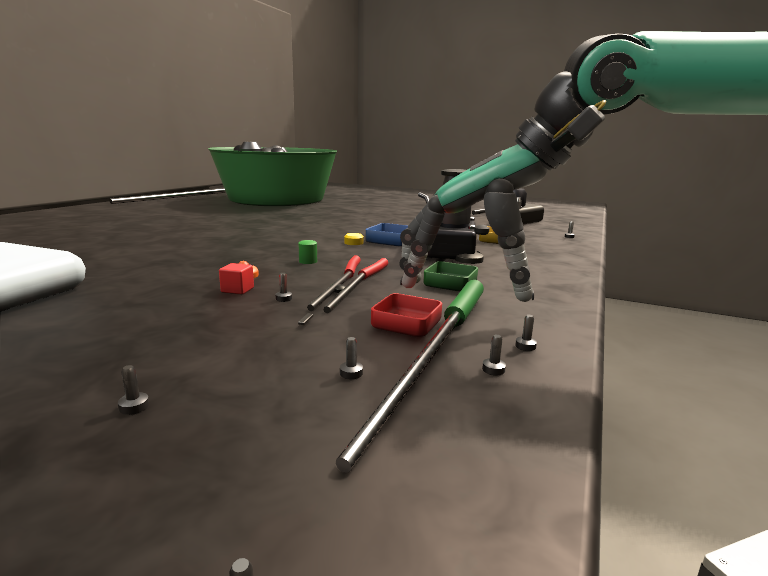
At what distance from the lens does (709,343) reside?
228.4 cm

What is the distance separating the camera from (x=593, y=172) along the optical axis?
2.731 meters

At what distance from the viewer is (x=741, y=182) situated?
2.454m

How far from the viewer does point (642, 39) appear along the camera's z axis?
1.455 ft

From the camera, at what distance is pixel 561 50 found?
8.626ft

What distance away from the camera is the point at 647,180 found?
2.629m

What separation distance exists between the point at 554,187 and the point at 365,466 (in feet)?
9.294

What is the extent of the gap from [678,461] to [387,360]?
1403 millimetres

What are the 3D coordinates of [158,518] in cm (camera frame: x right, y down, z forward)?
(-13.2, 13.5, 27.2)

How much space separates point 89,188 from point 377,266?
1.134 meters

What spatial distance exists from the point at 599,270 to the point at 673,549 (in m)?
0.802

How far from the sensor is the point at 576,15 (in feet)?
8.379

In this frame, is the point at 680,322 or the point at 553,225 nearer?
the point at 553,225

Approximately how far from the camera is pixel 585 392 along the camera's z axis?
420mm

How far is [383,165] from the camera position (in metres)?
3.269

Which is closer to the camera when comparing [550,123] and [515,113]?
[550,123]

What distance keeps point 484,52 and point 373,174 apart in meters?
1.050

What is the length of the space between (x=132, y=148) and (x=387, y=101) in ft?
6.523

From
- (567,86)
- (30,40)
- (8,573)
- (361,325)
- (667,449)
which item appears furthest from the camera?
(667,449)

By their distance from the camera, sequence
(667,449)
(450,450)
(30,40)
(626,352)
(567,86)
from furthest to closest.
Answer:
(626,352) → (667,449) → (30,40) → (567,86) → (450,450)

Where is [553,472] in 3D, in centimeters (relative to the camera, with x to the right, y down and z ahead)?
(11.6, 12.6, 31.9)

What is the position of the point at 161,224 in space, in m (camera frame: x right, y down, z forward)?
(-0.527, -0.150, 1.101)

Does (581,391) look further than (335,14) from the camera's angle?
No
